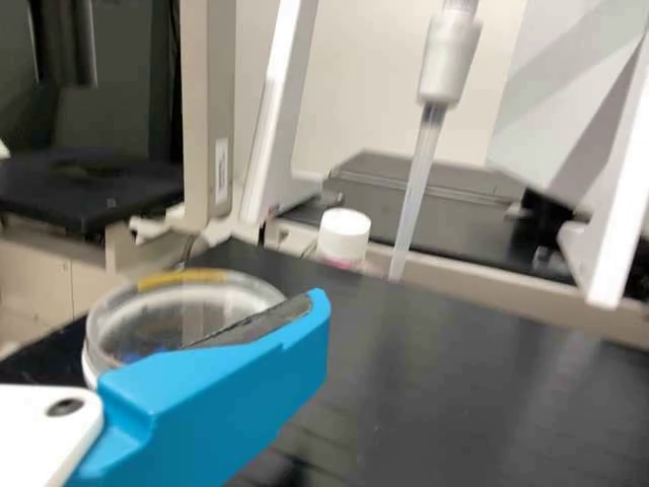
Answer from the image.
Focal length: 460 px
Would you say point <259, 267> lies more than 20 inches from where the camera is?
No
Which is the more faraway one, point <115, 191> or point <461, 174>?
Point <461, 174>
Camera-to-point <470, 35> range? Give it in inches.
~11.5 inches
